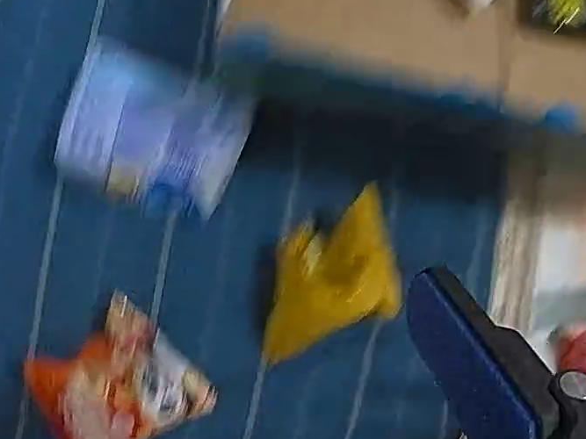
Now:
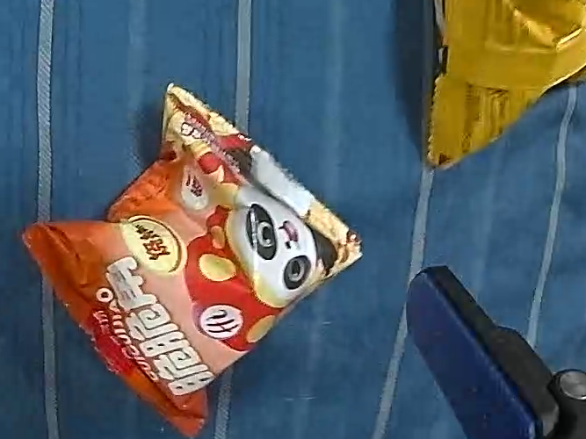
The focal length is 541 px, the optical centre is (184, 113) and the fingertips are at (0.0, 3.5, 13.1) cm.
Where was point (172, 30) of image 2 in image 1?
[120, 263]
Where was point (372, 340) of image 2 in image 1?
out of view
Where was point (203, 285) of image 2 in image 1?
[116, 404]
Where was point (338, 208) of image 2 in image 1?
[205, 374]
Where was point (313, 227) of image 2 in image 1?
[185, 381]
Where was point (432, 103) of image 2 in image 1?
[269, 324]
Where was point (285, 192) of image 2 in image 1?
[171, 360]
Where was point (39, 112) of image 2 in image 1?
[38, 295]
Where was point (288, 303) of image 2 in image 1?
[160, 422]
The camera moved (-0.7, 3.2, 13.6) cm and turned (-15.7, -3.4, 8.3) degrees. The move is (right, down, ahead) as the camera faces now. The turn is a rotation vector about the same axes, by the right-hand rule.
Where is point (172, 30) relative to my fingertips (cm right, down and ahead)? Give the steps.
Match in image 1: (120, 263)
Lens distortion: too large to triangulate
Depth by eye ≈ 17.7 cm
Right of the camera = (x - centre x) × depth / focal length = (172 - 184) × 17.7 / 541 = -0.4 cm
Down from the camera = (y - centre y) × depth / focal length = (30 - 113) × 17.7 / 541 = -2.7 cm
Offset = (right, down, depth) - fingertips = (-0.4, -2.7, 17.7) - (0.0, 3.5, 13.1) = (-0.4, -6.2, 4.6) cm
Between the fingers? no
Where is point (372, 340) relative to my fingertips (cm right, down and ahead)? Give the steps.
Match in image 1: out of view, so can't triangulate
Depth by eye ≈ 18.3 cm
Right of the camera ≈ 7.1 cm
Down from the camera ≈ 8.6 cm
Offset = (right, down, depth) - fingertips = (7.1, 8.6, 18.3) - (0.0, 3.5, 13.1) = (7.1, 5.1, 5.2) cm
Between the fingers? no
